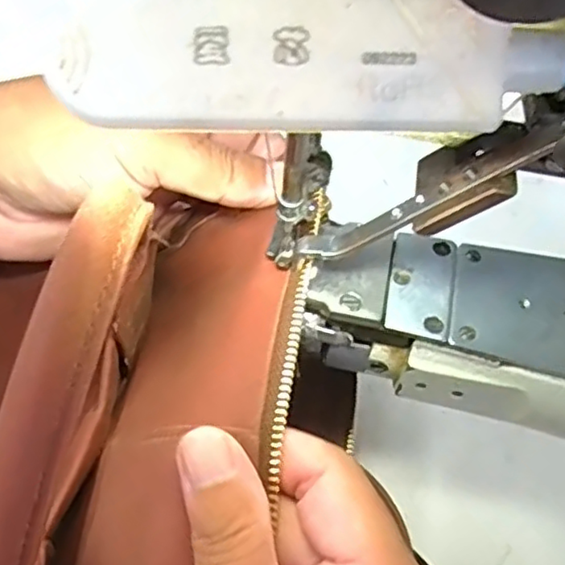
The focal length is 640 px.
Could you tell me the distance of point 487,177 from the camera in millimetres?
176

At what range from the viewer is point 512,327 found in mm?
214

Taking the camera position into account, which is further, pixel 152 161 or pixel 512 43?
pixel 152 161

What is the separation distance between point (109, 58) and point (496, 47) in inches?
2.49

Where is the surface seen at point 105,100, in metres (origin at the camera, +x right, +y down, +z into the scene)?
(-0.030, -0.031, 0.109)

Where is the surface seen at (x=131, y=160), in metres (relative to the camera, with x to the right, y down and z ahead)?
(-0.050, -0.041, 0.216)

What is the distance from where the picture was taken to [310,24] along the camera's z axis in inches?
4.19

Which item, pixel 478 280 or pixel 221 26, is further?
pixel 478 280

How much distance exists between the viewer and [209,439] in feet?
0.59

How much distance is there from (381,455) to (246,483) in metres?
0.17

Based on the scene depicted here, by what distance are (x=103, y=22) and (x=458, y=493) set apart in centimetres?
28.6

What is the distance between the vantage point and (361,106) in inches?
4.32

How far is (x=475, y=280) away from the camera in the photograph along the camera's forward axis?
22.6cm

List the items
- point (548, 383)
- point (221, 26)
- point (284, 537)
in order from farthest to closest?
point (548, 383)
point (284, 537)
point (221, 26)

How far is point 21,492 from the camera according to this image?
0.12 m

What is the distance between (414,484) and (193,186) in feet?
0.63

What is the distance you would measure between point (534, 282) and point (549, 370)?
0.03 meters

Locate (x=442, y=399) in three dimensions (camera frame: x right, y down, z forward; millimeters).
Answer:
(57, 42, 228)

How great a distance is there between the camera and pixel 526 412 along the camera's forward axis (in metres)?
0.22

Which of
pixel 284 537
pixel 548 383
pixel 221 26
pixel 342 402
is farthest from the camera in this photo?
pixel 342 402

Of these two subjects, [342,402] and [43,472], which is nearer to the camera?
[43,472]

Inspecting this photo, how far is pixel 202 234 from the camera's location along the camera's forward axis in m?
0.26

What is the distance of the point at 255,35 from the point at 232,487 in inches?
4.59
